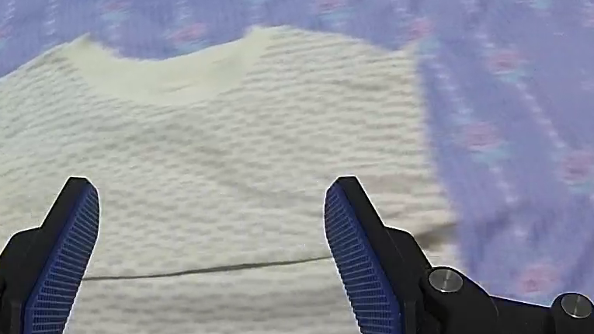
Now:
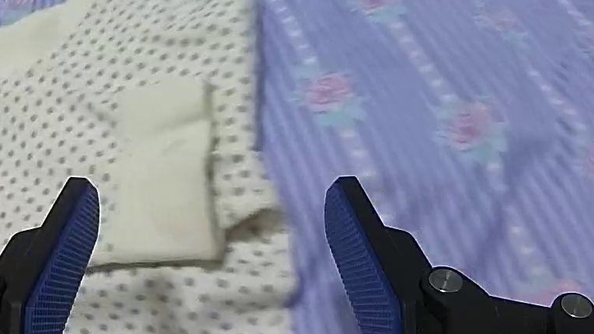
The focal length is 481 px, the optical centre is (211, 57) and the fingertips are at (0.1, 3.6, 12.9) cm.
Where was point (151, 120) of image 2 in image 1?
[345, 152]
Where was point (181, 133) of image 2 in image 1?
[372, 164]
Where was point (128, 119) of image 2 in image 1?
[325, 149]
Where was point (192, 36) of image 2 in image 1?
[374, 83]
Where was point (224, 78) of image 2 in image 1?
[408, 119]
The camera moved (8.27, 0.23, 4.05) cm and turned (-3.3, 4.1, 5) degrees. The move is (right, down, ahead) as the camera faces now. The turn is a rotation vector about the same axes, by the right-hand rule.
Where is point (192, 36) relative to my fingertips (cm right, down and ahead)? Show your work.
In image 1: (374, 83)
Lens distortion: small
With the camera's turn undone = (374, 83) rotated by (3.3, -4.1, -5) degrees = (337, 43)
Shift in x = 337 − 192 = 145 px
Pixels from centre = 337 − 211 = 126 px
Depth = (focal length × move right − pixels from centre × move ahead) ÷ shift = (481 × 8.27 − 126 × 4.05) ÷ 145 = (3977.87 − 510.3) ÷ 145 = 3467.57 ÷ 145 = 23.9 cm
Right of the camera = (x − centre x) × depth ÷ focal length = (192 − 211) × 23.9 ÷ 481 = -0.9 cm
Down from the camera = (y − centre y) × depth ÷ focal length = (36 − 57) × 23.9 ÷ 481 = -1.0 cm
Offset = (right, down, depth) − fingertips = (-0.9, -1.0, 23.9) − (0.1, 3.6, 12.9) = (-1.0, -4.6, 11.0) cm
Would closing now pinch that exact spot? no
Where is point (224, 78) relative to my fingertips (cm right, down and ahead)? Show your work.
In image 1: (408, 119)
Lens distortion: too large to triangulate
Estimated depth ≈ 21.1 cm
Right of the camera = (x − centre x) × depth ÷ focal length = (224 − 211) × 21.1 ÷ 481 = 0.6 cm
Down from the camera = (y − centre y) × depth ÷ focal length = (78 − 57) × 21.1 ÷ 481 = 0.9 cm
Offset = (right, down, depth) − fingertips = (0.6, 0.9, 21.1) − (0.1, 3.6, 12.9) = (0.5, -2.7, 8.2) cm
Would closing now pinch that exact spot? no
